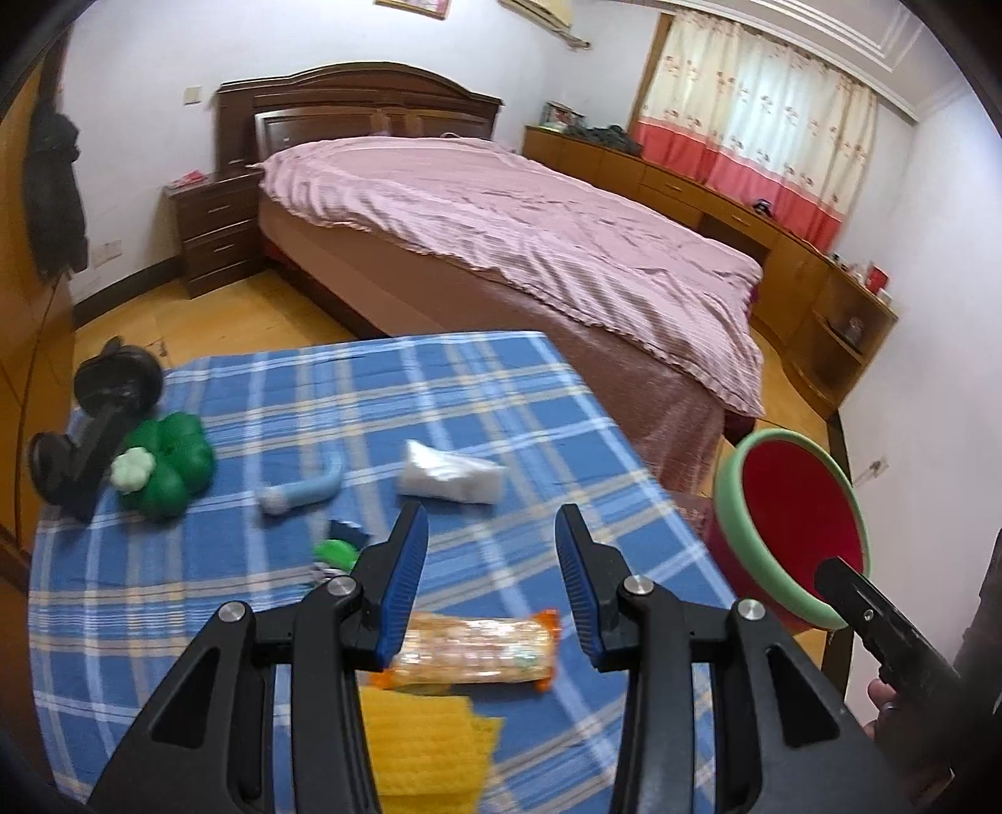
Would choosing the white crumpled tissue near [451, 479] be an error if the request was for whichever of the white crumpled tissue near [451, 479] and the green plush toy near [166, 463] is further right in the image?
No.
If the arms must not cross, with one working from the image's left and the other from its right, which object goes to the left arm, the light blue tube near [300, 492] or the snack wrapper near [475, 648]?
The light blue tube.
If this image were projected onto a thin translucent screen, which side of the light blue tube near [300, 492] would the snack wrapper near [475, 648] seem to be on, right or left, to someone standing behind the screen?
Left.
